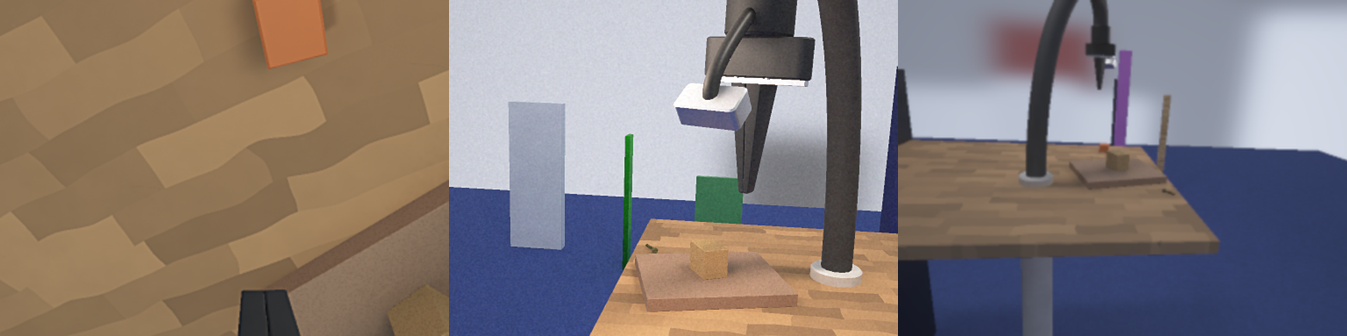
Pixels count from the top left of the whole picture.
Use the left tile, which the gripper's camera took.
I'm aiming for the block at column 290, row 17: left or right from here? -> Right.
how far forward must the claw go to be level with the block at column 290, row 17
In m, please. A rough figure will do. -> 0.20m.
